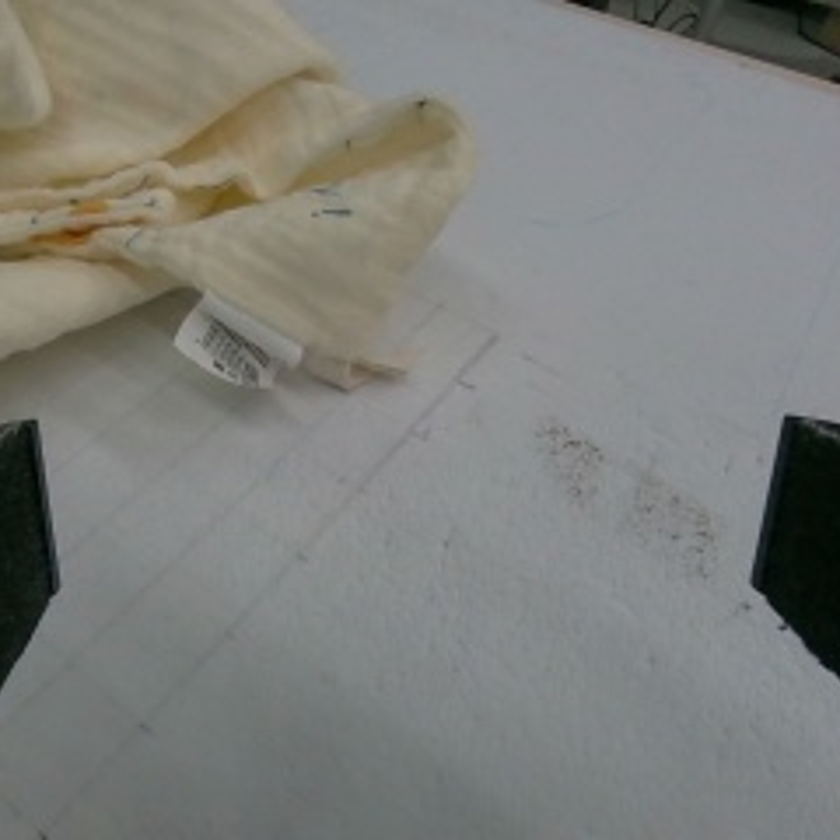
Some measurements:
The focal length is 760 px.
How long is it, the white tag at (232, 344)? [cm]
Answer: The real-world length of the white tag at (232, 344) comes to approximately 2.6 cm.
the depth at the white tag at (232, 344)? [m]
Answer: From where the picture was taken, the white tag at (232, 344) is about 0.193 m away.
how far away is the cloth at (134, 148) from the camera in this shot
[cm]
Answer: The cloth at (134, 148) is at a depth of 21.4 cm.
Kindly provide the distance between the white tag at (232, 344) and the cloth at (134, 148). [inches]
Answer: From the white tag at (232, 344) to the cloth at (134, 148) it is 2.7 in.
